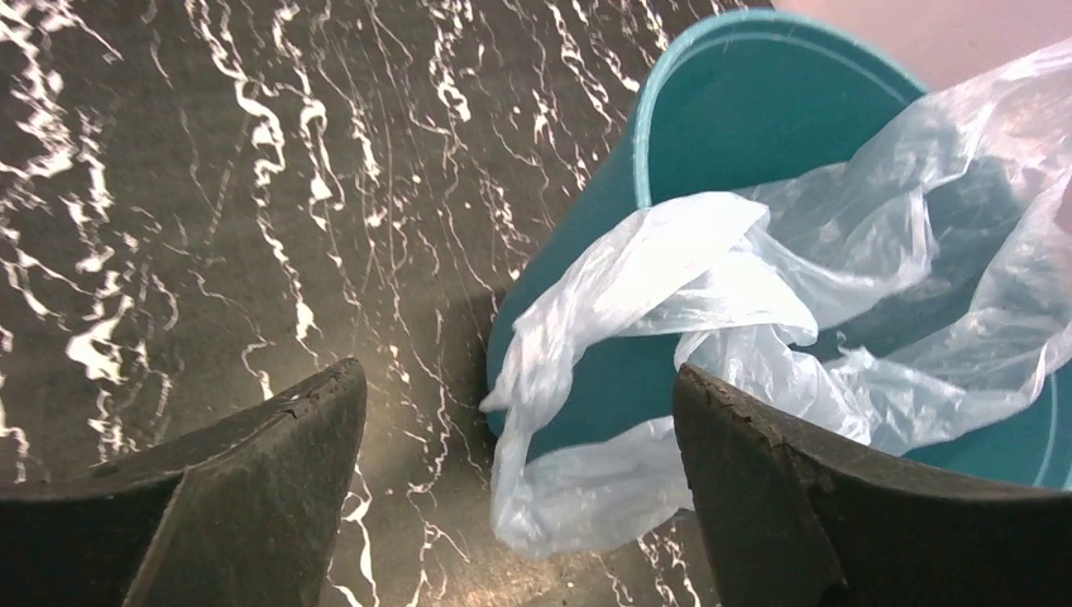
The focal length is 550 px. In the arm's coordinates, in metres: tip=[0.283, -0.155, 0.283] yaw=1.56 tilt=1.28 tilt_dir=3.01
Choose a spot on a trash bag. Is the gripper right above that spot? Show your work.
Trash bag: pixel (917, 224)
Where the gripper would land: (377, 465)
Error right in the picture ≈ 0.202 m
Error up in the picture ≈ 0.093 m
Picture right, in the arm's axes = (cos(yaw), sin(yaw)) = (cos(1.56), sin(1.56)) = (0.011, 1.000)
Picture up, in the arm's axes = (-sin(yaw), cos(yaw)) = (-1.000, 0.011)
Move = error right * picture right + error up * picture up = 0.202 * (0.011, 1.000) + 0.093 * (-1.000, 0.011) = (-0.091, 0.203) m
New position = tip + move = (0.283, -0.155) + (-0.091, 0.203) = (0.192, 0.048) m
Length of the move = sqrt((-0.091)^2 + 0.203^2) = 0.222 m
Lined up (within 0.02 m)? 0.222 >= 0.02, so no
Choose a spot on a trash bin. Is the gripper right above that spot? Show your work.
Trash bin: pixel (769, 94)
Where the gripper would land: (377, 465)
Error right in the picture ≈ 0.157 m
Error up in the picture ≈ 0.179 m
Picture right, in the arm's axes = (cos(yaw), sin(yaw)) = (cos(1.56), sin(1.56)) = (0.011, 1.000)
Picture up, in the arm's axes = (-sin(yaw), cos(yaw)) = (-1.000, 0.011)
Move = error right * picture right + error up * picture up = 0.157 * (0.011, 1.000) + 0.179 * (-1.000, 0.011) = (-0.177, 0.159) m
New position = tip + move = (0.283, -0.155) + (-0.177, 0.159) = (0.106, 0.004) m
Length of the move = sqrt((-0.177)^2 + 0.159^2) = 0.238 m
Lined up (within 0.02 m)? 0.238 >= 0.02, so no
